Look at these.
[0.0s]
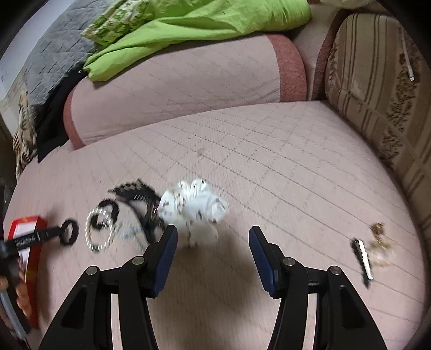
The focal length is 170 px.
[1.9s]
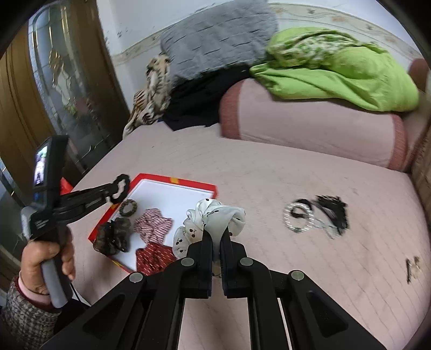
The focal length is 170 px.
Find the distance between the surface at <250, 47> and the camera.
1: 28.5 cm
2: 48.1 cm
2
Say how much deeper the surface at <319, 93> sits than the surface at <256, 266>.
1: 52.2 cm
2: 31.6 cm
2
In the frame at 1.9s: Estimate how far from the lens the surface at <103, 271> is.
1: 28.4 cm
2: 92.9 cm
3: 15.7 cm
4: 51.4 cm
1
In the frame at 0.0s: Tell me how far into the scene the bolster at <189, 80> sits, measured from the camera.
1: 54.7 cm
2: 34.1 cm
2
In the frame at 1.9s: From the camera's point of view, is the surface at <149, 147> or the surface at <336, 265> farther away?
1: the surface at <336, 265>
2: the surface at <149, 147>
2
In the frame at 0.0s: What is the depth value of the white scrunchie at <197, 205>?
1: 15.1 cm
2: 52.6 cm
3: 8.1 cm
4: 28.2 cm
1
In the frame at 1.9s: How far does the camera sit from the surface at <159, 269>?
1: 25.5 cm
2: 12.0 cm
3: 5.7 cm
1
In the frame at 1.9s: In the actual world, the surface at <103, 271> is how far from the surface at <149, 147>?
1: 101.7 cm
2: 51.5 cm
2
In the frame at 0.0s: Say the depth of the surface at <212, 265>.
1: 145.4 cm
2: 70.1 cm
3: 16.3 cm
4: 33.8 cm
3
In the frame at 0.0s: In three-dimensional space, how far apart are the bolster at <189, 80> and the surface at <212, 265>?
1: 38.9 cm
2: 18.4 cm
1
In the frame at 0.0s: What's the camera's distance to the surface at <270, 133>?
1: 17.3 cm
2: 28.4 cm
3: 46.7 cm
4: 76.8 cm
2
